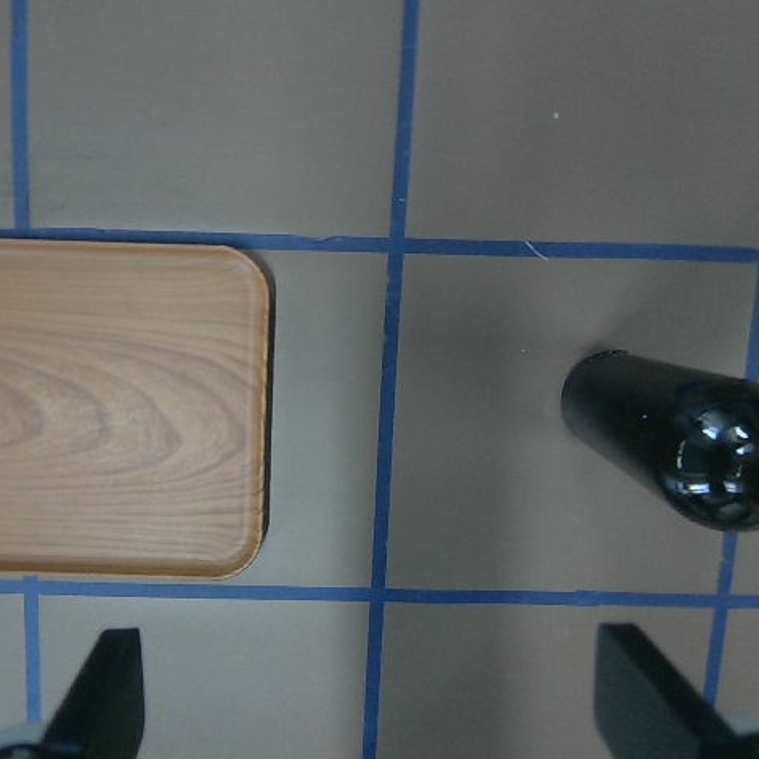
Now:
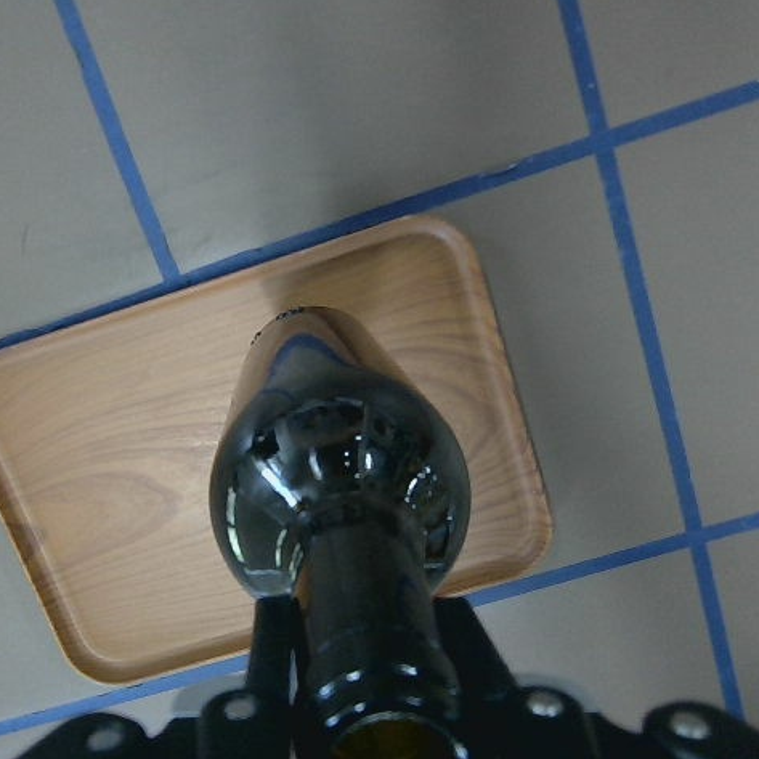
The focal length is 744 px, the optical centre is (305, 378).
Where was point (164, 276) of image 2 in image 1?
[16, 224]
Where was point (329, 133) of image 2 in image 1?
[187, 161]
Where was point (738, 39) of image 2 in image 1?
[518, 206]
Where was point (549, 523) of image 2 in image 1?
[258, 541]
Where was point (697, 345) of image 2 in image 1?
[425, 434]
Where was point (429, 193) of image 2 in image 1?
[251, 236]
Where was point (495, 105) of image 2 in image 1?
[322, 187]
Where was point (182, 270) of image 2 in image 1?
[32, 224]
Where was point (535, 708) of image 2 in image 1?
on the gripper
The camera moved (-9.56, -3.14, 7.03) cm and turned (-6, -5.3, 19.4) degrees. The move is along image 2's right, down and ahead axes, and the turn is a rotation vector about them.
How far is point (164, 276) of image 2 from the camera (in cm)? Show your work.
Match in image 1: (16, 224)
Lens distortion: small
Corrected for the turn = (16, 224) rotated by (6, 5.3, -19.4) degrees = (40, 242)
Disparity in x = 40 - 164 = -124 px
Pixels from centre = 40 - 305 = -265 px
Depth = (focal length * move right - pixels from centre * move ahead) / disparity = (744 * (-9.56) - (-265) * 7.03) / (-124) = (-7112.64 - (-1862.95)) / (-124) = -5249.69 / (-124) = 42.3 cm
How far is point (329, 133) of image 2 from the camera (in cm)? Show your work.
Match in image 1: (187, 161)
Lens distortion: small
Corrected for the turn = (187, 161) rotated by (6, 5.3, -19.4) degrees = (173, 121)
Disparity in x = 173 - 329 = -156 px
Pixels from centre = 173 - 305 = -132 px
Depth = (focal length * move right - pixels from centre * move ahead) / disparity = (744 * (-9.56) - (-132) * 7.03) / (-156) = (-7112.64 - (-927.96)) / (-156) = -6184.68 / (-156) = 39.6 cm
